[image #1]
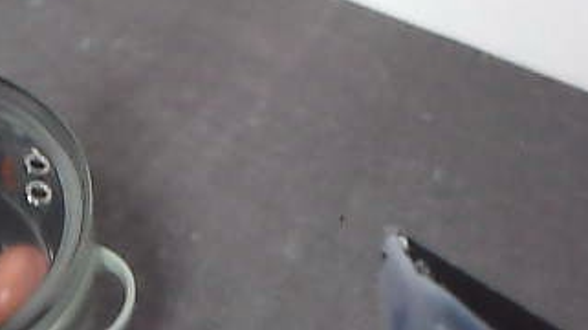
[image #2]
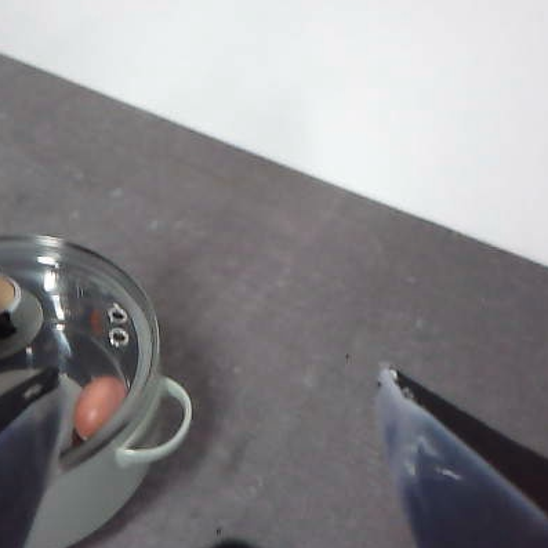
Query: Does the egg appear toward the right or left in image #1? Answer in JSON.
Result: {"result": "left"}
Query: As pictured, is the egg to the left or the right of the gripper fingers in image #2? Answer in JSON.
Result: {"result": "left"}
